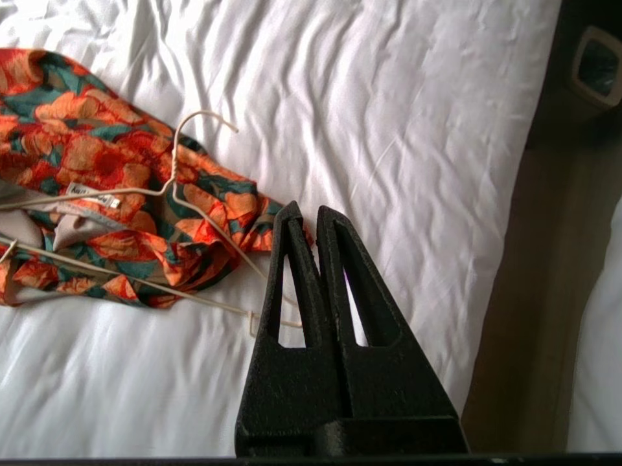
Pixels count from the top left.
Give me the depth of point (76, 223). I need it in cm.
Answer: 44
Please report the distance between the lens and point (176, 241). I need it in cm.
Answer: 49
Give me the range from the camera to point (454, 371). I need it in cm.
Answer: 56
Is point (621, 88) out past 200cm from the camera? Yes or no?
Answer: No
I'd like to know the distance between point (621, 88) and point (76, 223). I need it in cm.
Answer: 139
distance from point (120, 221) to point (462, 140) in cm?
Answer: 50
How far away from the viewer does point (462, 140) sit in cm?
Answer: 65
